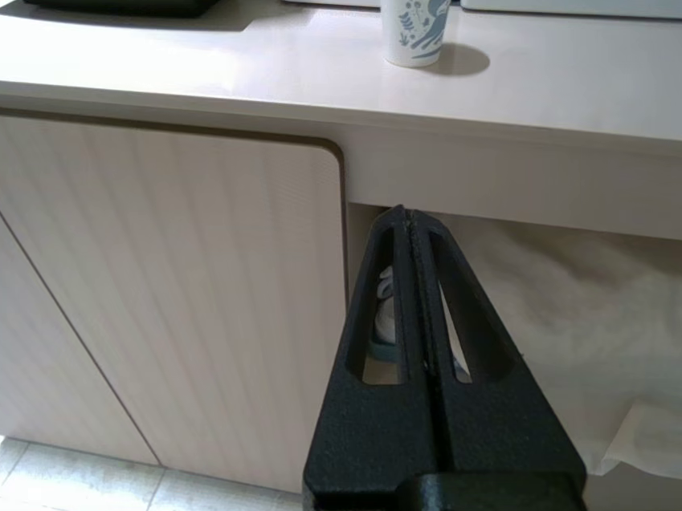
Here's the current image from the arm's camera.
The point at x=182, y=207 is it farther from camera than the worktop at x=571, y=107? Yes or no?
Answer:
Yes
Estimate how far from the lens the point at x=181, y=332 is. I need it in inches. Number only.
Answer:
28.0
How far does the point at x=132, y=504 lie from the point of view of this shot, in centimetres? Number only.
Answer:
107.5
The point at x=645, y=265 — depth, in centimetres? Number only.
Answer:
66.2
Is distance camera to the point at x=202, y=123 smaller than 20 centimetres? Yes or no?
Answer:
No
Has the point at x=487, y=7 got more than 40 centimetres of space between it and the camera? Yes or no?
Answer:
Yes
